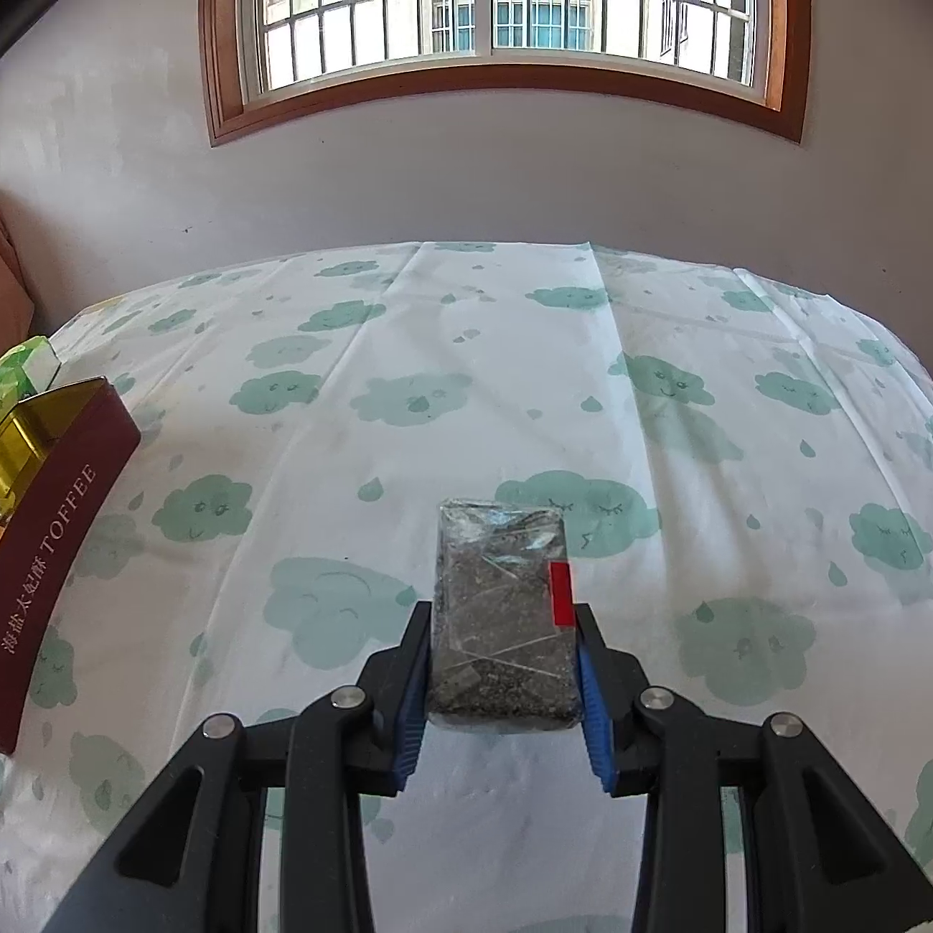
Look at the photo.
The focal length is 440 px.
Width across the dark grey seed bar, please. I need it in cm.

approximately 3.4 centimetres

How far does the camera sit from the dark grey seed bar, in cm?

approximately 10.6 centimetres

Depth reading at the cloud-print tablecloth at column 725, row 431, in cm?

approximately 21.7 centimetres

